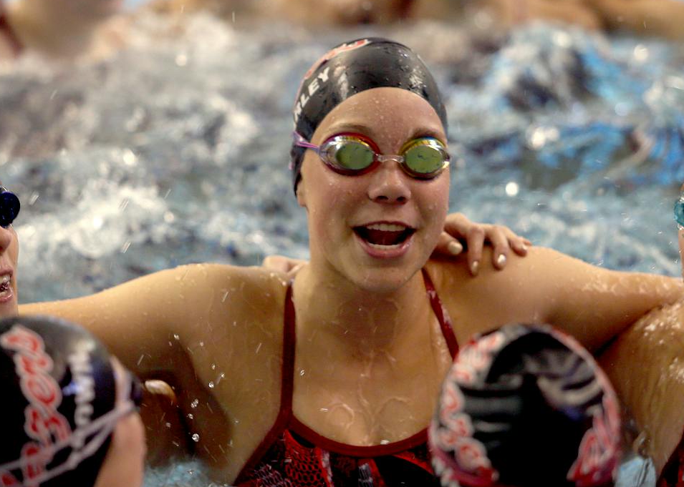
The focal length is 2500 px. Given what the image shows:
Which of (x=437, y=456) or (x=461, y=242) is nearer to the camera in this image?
(x=437, y=456)

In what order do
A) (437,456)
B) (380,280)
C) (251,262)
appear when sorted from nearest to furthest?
1. (437,456)
2. (380,280)
3. (251,262)

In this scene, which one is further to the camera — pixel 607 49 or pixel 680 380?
pixel 607 49

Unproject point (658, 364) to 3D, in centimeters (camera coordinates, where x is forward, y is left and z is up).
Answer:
(614, -78, -30)

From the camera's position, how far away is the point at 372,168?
228 inches

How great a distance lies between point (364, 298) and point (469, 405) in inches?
87.8

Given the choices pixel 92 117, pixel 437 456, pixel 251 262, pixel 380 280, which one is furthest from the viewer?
pixel 92 117

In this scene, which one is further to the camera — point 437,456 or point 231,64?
point 231,64

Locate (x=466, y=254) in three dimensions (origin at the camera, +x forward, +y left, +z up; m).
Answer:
(6.48, -0.32, -0.03)

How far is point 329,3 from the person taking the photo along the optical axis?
15.0 metres

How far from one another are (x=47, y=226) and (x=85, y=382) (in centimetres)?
608

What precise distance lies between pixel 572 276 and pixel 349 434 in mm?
804

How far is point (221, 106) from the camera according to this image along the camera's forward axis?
12.6m

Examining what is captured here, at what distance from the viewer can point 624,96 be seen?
12940mm

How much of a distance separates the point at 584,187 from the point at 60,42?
141 inches

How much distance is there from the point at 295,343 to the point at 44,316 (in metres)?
2.04

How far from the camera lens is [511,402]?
383 cm

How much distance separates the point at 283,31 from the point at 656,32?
7.19 ft

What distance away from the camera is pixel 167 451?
642 centimetres

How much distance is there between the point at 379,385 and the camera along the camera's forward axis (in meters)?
6.15

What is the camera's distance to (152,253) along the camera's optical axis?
9.70 m

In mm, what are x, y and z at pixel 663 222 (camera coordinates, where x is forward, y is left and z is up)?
(10254, -1322, 85)

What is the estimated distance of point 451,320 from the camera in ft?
20.7
